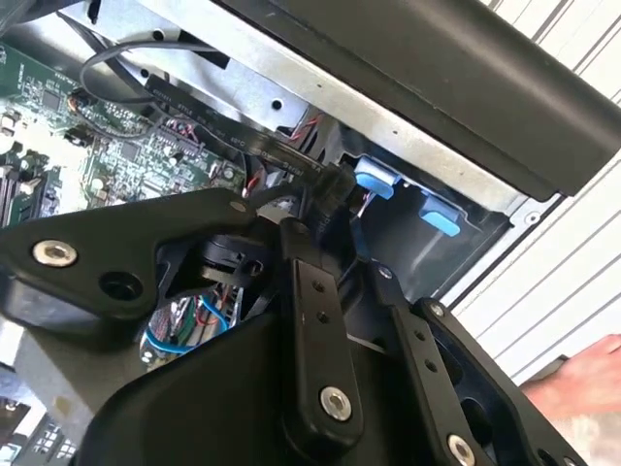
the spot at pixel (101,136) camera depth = 28.5 cm.
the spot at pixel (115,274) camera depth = 7.1 cm.
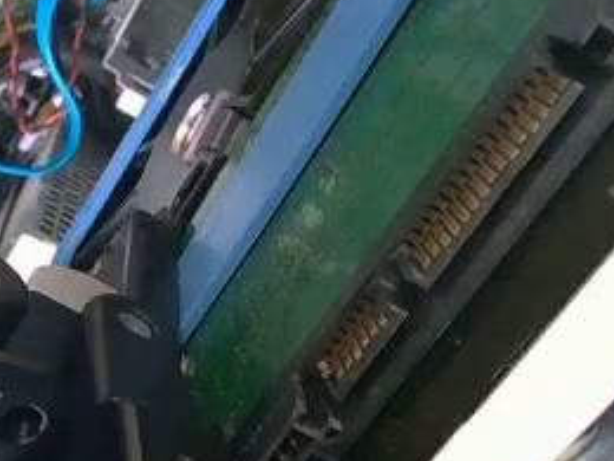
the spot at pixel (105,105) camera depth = 37.3 cm.
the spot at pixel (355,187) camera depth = 11.5 cm.
